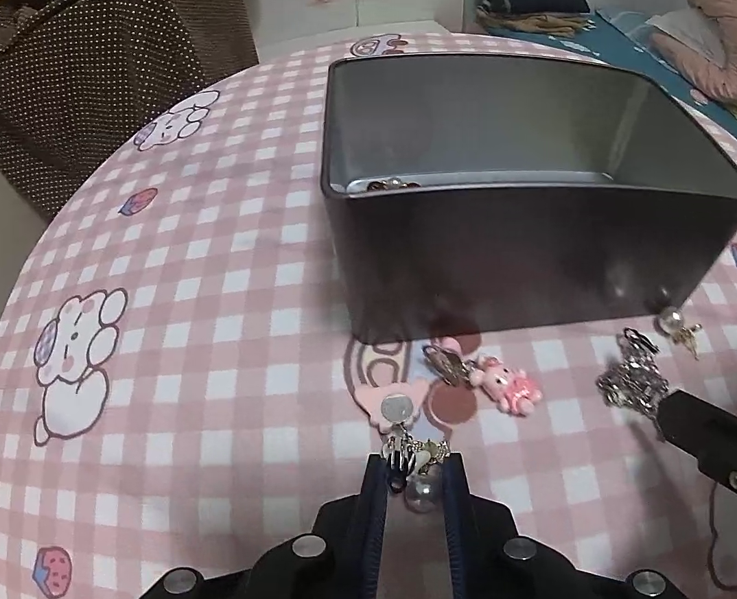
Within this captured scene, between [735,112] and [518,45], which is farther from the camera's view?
[735,112]

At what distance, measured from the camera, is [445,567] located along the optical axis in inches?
4.14

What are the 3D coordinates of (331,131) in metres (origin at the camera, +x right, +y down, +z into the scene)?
(-0.012, -0.052, 0.123)

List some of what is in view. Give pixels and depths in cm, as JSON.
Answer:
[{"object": "dark metal tin", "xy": [525, 259], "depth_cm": 12.0}, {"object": "silver disc", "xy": [391, 405], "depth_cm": 13.9}, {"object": "pink bear charm", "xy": [508, 385], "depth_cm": 13.3}, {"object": "pearl drop earring", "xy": [421, 492], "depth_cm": 12.0}]

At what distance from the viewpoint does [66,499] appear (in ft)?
0.414

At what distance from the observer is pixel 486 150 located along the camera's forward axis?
19.4 cm

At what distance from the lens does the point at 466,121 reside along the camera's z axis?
0.590 feet

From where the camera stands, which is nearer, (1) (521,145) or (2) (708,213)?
(2) (708,213)

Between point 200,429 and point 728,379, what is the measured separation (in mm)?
211

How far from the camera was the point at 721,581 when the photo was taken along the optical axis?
3.24 inches

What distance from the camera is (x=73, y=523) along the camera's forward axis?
0.394 feet

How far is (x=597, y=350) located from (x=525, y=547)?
9.8 cm

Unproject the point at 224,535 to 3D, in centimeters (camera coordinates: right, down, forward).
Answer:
(-4.9, 7.4, 11.7)

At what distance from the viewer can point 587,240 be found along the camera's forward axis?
0.373 ft

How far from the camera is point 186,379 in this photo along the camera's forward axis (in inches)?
6.01

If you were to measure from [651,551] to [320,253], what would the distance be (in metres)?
0.173

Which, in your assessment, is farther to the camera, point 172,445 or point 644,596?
point 172,445

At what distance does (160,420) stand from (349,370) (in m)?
0.076
